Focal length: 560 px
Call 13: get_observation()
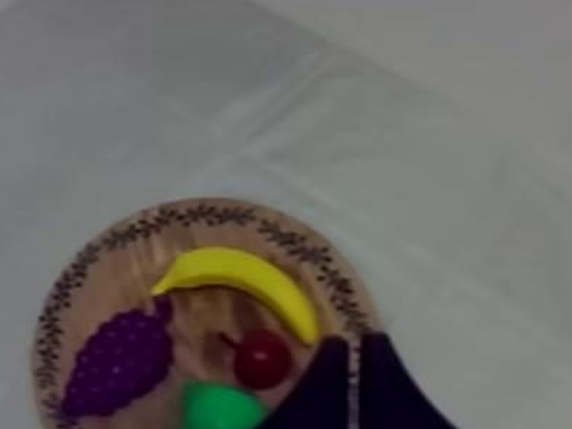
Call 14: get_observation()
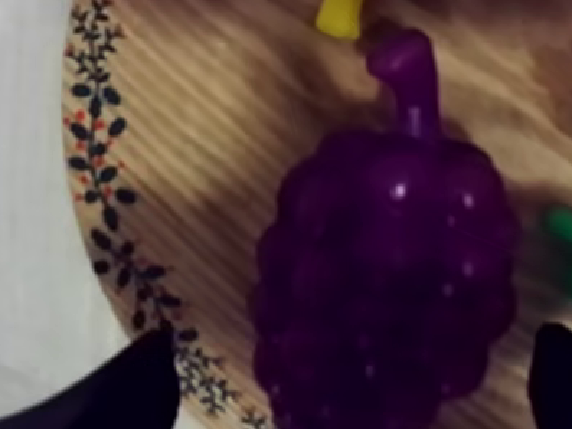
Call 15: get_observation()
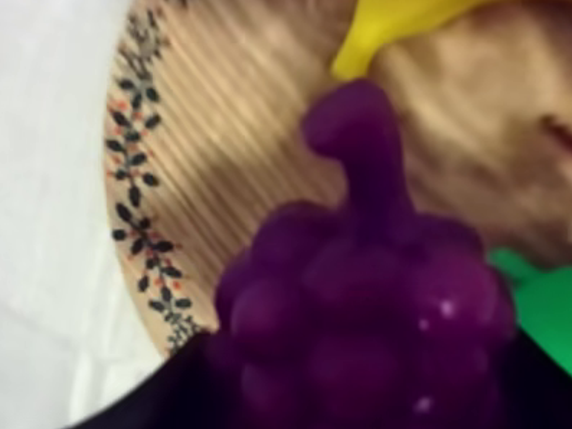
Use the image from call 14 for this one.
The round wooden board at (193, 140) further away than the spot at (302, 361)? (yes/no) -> yes
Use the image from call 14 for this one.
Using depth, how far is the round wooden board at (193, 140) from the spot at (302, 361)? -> Close to 76 mm.
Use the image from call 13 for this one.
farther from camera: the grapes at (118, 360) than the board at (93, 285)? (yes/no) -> no
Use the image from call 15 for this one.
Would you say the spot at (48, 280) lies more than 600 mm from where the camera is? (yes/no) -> no
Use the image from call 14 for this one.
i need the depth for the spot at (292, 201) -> About 131 mm from the camera.
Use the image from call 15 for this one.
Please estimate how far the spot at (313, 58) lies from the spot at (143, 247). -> Looks like 100 mm.
